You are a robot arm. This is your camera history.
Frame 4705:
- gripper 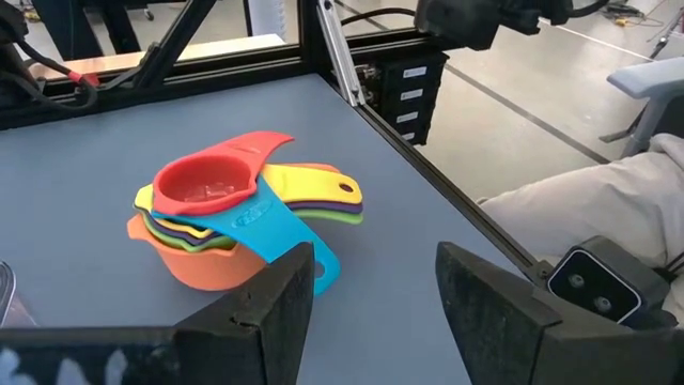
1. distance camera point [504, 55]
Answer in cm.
approx. 275.8 cm
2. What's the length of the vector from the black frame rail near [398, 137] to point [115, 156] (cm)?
approx. 29.0 cm
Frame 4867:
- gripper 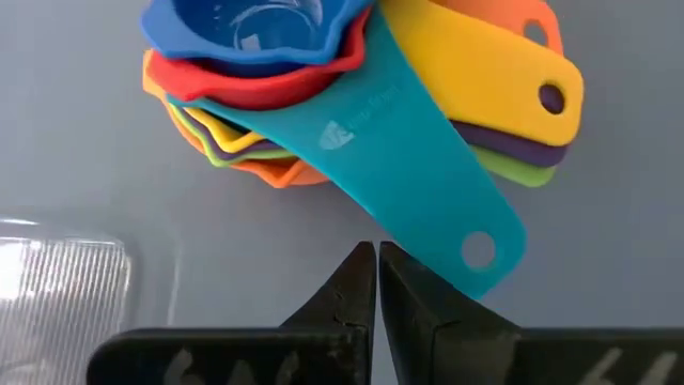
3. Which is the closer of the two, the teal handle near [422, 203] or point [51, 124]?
the teal handle near [422, 203]
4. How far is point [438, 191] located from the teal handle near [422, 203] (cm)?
approx. 0.5 cm
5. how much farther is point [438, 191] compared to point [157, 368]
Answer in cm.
approx. 5.7 cm
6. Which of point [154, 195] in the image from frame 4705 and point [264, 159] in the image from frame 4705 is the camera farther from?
point [264, 159] in the image from frame 4705
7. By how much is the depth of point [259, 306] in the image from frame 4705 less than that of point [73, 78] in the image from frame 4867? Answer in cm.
12.3 cm
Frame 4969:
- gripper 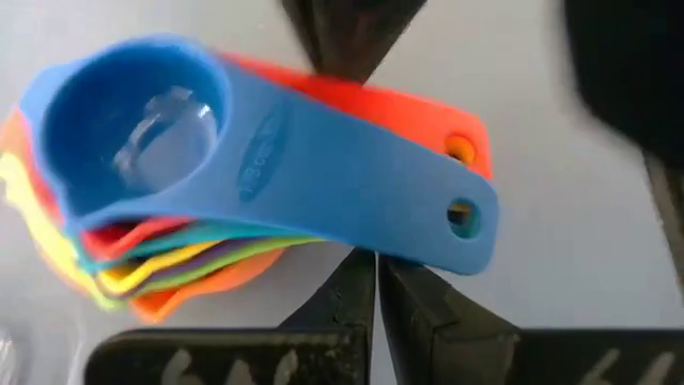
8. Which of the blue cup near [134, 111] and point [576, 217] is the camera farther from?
point [576, 217]
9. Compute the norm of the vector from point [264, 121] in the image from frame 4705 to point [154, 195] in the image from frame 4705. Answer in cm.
approx. 21.5 cm
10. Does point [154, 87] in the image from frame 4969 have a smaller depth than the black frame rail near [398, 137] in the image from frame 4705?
yes
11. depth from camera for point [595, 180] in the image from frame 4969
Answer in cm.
approx. 15.7 cm
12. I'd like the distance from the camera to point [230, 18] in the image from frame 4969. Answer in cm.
approx. 18.6 cm
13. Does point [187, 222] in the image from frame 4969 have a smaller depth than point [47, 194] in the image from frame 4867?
yes
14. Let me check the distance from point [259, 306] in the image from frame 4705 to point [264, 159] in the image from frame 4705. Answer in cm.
approx. 17.8 cm
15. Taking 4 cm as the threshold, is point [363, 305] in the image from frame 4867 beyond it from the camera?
yes
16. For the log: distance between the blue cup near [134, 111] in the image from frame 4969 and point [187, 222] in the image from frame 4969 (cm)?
approx. 3.3 cm
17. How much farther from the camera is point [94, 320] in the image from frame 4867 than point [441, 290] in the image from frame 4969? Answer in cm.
9.1 cm
